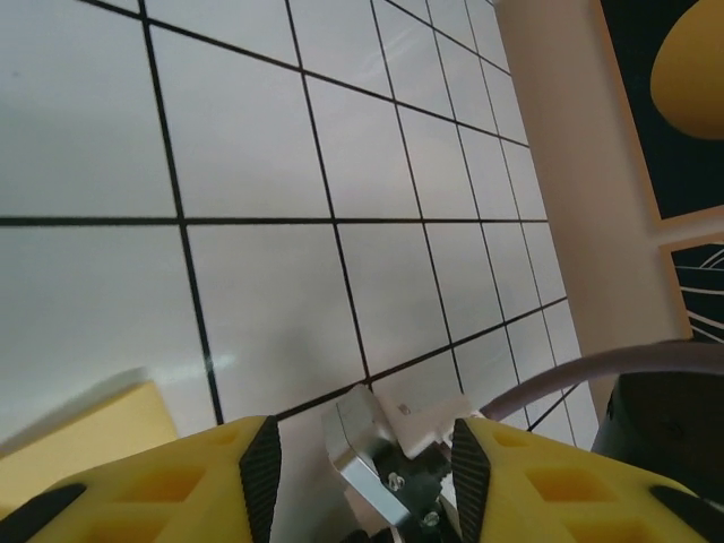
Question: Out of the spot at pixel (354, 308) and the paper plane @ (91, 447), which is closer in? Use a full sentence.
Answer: Of the paper plane @ (91, 447) and the spot at pixel (354, 308), the one nearer the lens is the paper plane @ (91, 447).

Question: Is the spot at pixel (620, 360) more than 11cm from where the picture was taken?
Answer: yes

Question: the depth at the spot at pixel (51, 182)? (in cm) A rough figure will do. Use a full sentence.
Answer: From where the picture was taken, the spot at pixel (51, 182) is about 17cm away.

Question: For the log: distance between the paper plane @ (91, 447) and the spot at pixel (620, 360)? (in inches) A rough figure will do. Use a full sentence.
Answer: A string stretched from the paper plane @ (91, 447) to the spot at pixel (620, 360) would measure 7in.

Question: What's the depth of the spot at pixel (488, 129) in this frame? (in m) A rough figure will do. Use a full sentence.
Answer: From the lens, the spot at pixel (488, 129) is about 0.49m away.

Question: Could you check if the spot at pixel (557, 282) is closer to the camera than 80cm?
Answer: yes

